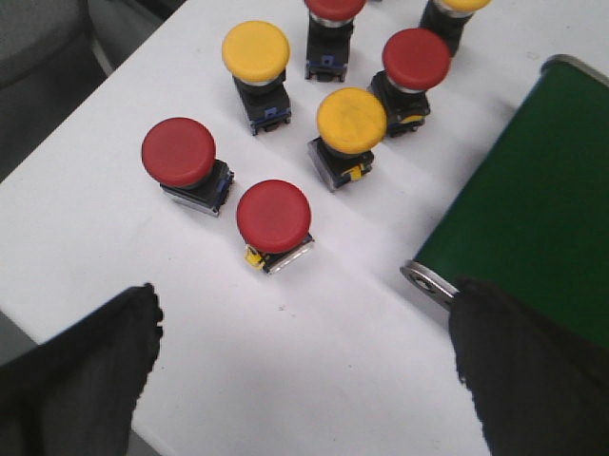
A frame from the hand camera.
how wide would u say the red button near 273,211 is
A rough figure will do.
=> 4 centimetres.
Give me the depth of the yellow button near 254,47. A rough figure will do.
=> 26 centimetres.
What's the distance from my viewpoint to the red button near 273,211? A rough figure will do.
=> 24 centimetres.
